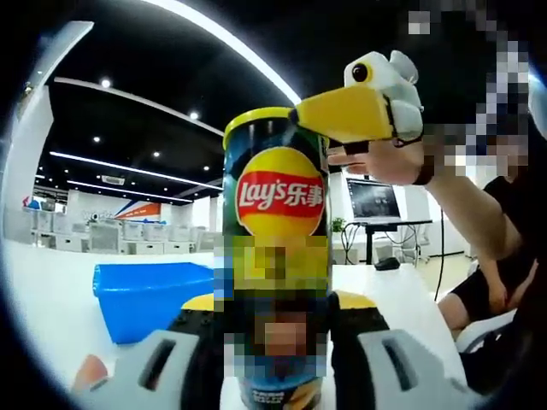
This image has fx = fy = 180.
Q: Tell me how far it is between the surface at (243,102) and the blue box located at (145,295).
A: 3016mm
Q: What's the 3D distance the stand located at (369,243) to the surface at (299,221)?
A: 900mm
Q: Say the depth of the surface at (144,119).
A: 2368mm
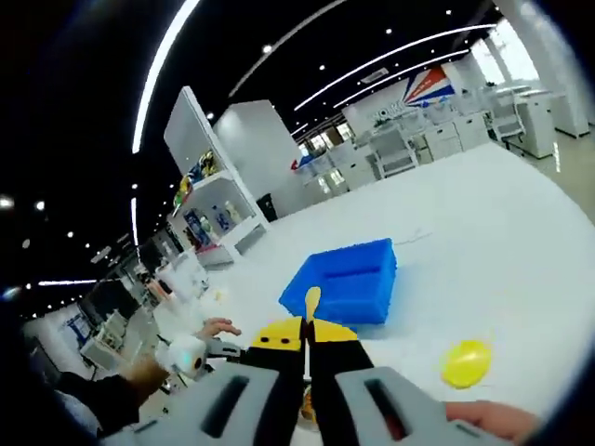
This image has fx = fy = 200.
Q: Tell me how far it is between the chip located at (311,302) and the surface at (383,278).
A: 229mm
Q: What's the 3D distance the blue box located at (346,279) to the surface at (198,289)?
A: 952mm
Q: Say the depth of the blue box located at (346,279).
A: 471mm
